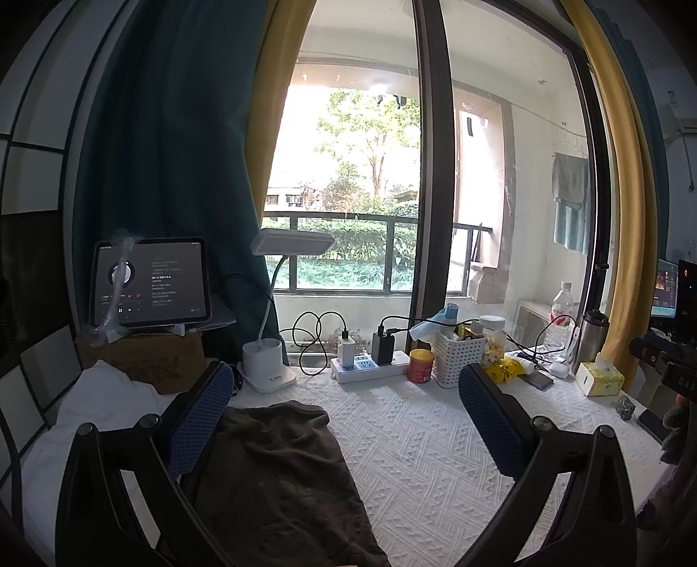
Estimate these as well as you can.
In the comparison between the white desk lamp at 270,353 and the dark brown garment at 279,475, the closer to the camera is the dark brown garment.
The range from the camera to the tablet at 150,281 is 39cm.
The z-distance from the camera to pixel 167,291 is 40cm.
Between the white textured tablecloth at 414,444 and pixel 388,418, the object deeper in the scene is pixel 388,418.
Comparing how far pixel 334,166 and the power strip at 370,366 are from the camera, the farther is pixel 334,166.
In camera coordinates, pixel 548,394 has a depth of 45cm.
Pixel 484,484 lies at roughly 27cm from the camera.
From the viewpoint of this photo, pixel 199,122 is 36cm away.
